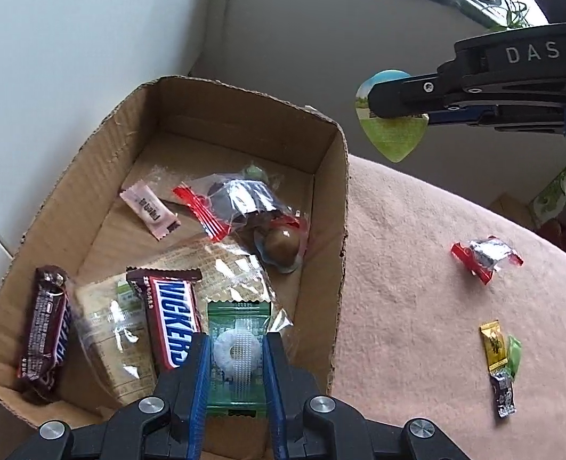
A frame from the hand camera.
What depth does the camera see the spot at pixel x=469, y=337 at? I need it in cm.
It's about 25.8 centimeters away.
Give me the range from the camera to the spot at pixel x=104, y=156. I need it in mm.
Approximately 201 millimeters.
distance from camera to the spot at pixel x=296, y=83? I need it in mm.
It's roughly 698 millimeters from the lens.
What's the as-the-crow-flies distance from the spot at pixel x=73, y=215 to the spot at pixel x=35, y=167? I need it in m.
approx 0.045 meters
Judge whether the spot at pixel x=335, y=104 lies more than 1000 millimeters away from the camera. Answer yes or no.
No.
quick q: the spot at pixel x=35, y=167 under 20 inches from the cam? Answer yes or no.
Yes.
